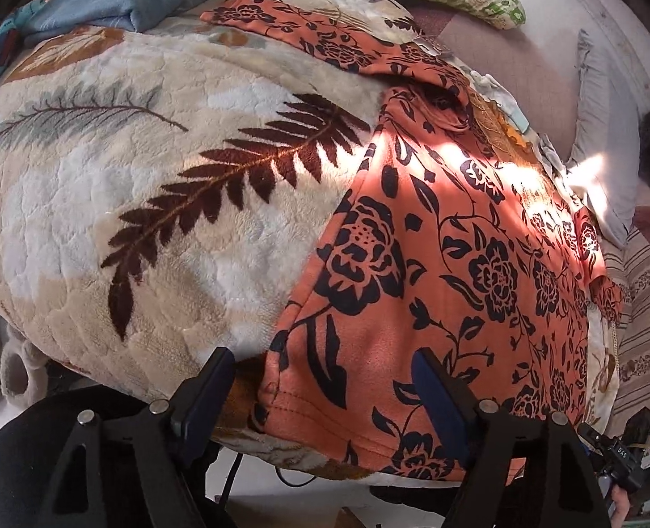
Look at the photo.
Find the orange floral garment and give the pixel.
(447, 257)
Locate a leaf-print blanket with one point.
(99, 204)
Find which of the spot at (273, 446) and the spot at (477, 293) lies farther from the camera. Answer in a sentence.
Between the spot at (273, 446) and the spot at (477, 293), the object deeper in the scene is the spot at (477, 293).
